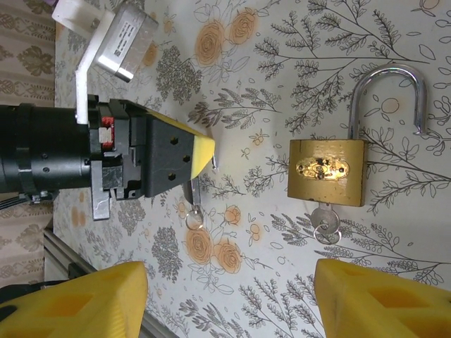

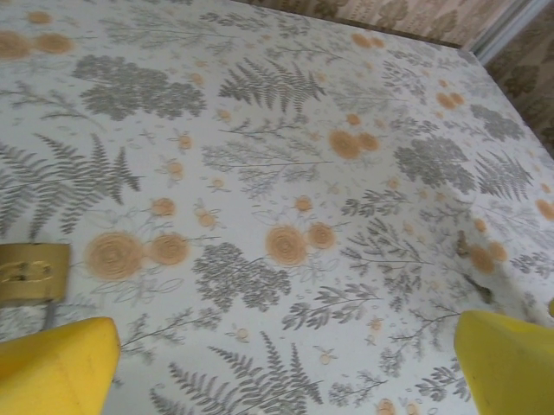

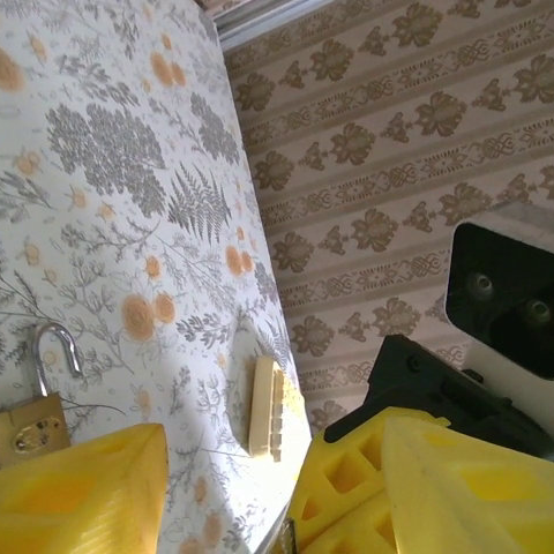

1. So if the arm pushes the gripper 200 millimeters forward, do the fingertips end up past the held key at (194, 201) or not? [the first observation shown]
Yes.
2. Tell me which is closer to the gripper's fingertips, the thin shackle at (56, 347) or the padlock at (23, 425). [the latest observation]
padlock
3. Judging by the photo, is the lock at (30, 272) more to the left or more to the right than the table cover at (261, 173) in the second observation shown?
left
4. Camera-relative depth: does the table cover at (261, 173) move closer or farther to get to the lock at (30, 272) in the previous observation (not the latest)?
closer
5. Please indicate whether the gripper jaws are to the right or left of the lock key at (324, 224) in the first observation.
left
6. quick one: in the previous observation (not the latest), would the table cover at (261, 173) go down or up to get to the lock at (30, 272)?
down
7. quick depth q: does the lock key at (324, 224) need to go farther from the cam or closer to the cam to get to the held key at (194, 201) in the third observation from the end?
farther
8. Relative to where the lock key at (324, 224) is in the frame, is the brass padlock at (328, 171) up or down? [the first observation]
up
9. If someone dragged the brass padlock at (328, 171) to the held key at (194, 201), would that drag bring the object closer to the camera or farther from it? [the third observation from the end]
farther
